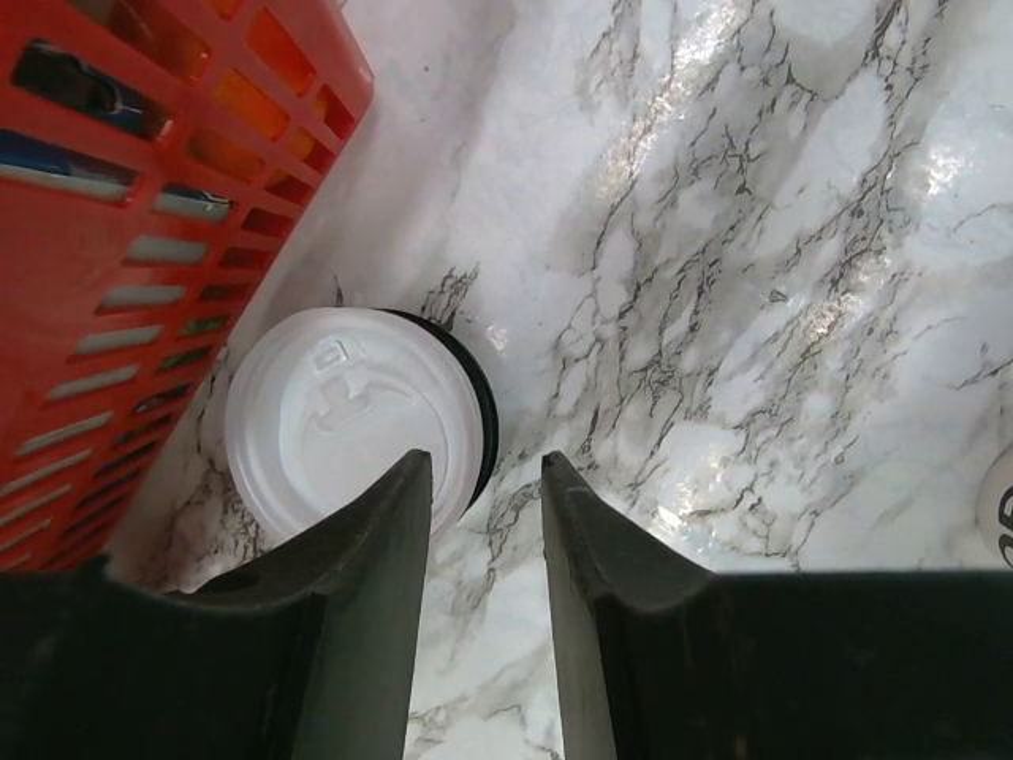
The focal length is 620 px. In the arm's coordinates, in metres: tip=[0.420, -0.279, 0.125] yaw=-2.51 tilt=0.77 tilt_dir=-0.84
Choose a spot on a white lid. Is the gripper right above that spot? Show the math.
White lid: pixel (339, 391)
Going straight down, the gripper lands at: (522, 404)
Gap right in the picture ≈ -0.063 m
Gap up in the picture ≈ 0.009 m
Picture right, in the arm's axes = (cos(yaw), sin(yaw)) = (cos(-2.51), sin(-2.51)) = (-0.807, -0.590)
Picture up, in the arm's axes = (-sin(yaw), cos(yaw)) = (0.590, -0.807)
Move = gap right × picture right + gap up × picture up = -0.063 × (-0.807, -0.590) + 0.009 × (0.590, -0.807) = (0.056, 0.030) m
Goal = tip + move = (0.420, -0.279) + (0.056, 0.030) = (0.476, -0.249) m
Length of the move = √(0.056² + 0.030²) = 0.064 m
Lined up (within 0.02 m)? 0.064 ≥ 0.02, so no
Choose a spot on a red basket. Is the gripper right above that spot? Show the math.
Red basket: pixel (117, 315)
Going straight down, the gripper lands at: (522, 404)
Gap right in the picture ≈ -0.096 m
Gap up in the picture ≈ 0.036 m
Picture right, in the arm's axes = (cos(yaw), sin(yaw)) = (cos(-2.51), sin(-2.51)) = (-0.807, -0.590)
Picture up, in the arm's axes = (-sin(yaw), cos(yaw)) = (0.590, -0.807)
Move = gap right × picture right + gap up × picture up = -0.096 × (-0.807, -0.590) + 0.036 × (0.590, -0.807) = (0.099, 0.028) m
Goal = tip + move = (0.420, -0.279) + (0.099, 0.028) = (0.519, -0.251) m
Length of the move = √(0.099² + 0.028²) = 0.103 m
Lined up (within 0.02 m)? 0.103 ≥ 0.02, so no
